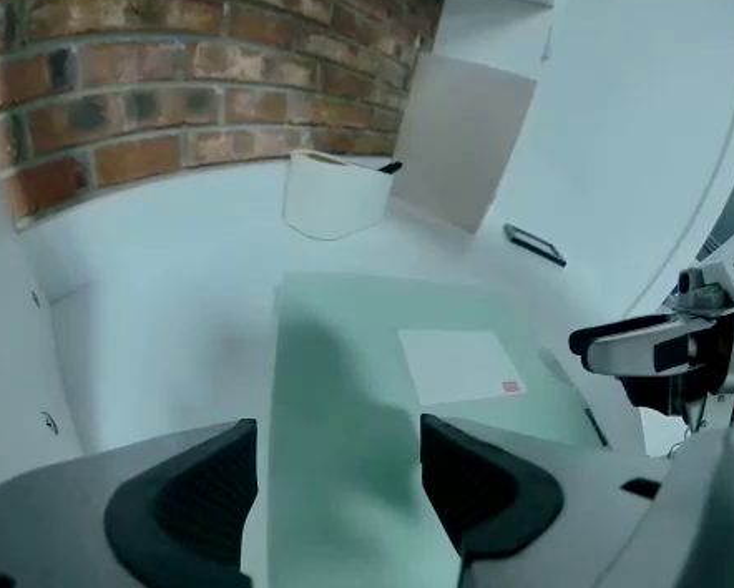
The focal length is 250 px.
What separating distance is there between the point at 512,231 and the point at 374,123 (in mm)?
421

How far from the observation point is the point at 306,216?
317mm

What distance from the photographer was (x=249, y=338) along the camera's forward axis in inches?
7.37

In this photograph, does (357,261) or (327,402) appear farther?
(357,261)

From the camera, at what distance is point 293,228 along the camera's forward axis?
1.104ft

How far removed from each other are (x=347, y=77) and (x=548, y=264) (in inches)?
22.89

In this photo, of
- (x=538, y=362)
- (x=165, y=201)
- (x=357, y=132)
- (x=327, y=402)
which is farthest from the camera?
(x=357, y=132)

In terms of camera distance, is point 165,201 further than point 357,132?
No

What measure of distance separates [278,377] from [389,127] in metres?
0.670

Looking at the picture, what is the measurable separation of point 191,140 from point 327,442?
37.7 centimetres

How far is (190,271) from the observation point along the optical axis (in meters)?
0.224

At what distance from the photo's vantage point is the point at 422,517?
11.8 centimetres

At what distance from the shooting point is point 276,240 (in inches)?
12.09

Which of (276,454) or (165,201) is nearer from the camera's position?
(276,454)

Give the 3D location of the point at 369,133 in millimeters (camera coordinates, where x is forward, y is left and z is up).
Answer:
(547, -13, 385)

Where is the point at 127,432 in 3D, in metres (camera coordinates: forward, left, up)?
(0.103, 0.147, -0.088)

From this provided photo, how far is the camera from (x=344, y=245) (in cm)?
34.4

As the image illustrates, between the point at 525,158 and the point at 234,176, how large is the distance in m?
0.779

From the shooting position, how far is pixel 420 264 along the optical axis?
1.165 feet

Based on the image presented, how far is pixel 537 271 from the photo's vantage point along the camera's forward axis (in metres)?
0.462

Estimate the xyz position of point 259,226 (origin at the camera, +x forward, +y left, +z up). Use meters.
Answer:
(0.319, 0.145, 0.093)

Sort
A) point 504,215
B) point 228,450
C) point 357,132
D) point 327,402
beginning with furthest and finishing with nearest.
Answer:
point 504,215, point 357,132, point 327,402, point 228,450

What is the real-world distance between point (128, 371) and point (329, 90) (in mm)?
514
